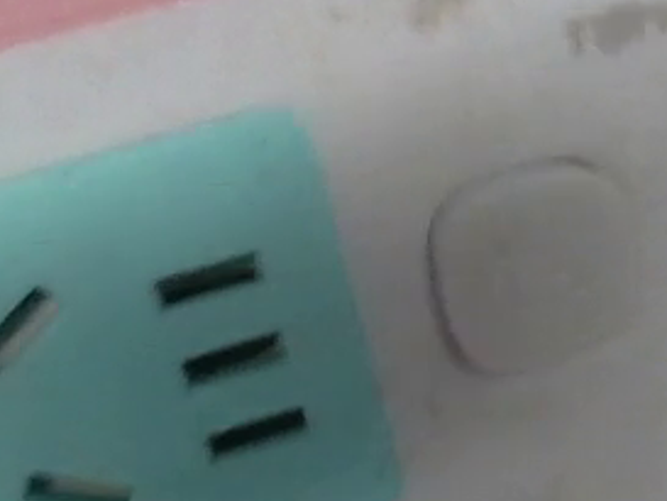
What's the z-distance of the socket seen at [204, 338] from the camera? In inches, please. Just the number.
2.7
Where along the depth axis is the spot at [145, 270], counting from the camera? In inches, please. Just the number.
2.7
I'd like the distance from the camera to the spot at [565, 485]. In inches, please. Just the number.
3.0
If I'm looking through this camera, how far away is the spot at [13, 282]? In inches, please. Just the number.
2.6
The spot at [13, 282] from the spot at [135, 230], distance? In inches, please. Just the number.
0.4
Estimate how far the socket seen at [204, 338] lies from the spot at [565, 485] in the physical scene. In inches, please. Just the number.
1.3
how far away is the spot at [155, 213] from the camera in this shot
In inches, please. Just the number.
2.6
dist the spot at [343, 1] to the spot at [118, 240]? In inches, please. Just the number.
0.9
